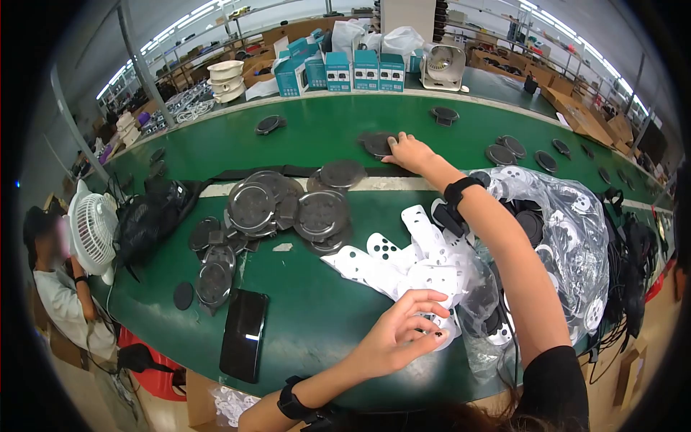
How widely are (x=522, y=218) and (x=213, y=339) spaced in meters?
0.624

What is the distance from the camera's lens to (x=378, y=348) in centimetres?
19.2

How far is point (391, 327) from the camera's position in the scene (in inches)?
8.19

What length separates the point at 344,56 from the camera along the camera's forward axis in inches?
22.47

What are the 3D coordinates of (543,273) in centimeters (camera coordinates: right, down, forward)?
(21.2, 6.2, 17.5)

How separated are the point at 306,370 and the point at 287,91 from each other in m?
0.806

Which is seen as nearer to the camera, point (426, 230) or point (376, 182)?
point (426, 230)

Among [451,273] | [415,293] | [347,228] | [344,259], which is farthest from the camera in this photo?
[347,228]

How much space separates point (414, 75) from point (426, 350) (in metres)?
0.932

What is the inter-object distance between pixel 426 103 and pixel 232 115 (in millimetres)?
815

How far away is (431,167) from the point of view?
362 mm

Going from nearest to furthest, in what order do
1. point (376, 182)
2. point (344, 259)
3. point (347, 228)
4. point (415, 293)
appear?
1. point (415, 293)
2. point (344, 259)
3. point (347, 228)
4. point (376, 182)

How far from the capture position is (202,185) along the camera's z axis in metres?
0.475

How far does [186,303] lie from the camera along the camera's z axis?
313 mm

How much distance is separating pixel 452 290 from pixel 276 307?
10.80 inches

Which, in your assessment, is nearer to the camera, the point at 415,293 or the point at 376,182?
the point at 415,293

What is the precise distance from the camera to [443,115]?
0.554m

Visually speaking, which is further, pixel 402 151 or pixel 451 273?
pixel 402 151

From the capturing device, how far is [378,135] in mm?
499

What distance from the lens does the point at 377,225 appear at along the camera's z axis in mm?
389

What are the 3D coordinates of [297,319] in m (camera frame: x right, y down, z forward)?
(-0.090, 0.156, 0.309)

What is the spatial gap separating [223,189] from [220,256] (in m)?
0.192

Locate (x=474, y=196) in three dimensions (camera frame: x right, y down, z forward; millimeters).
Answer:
(170, -32, 284)
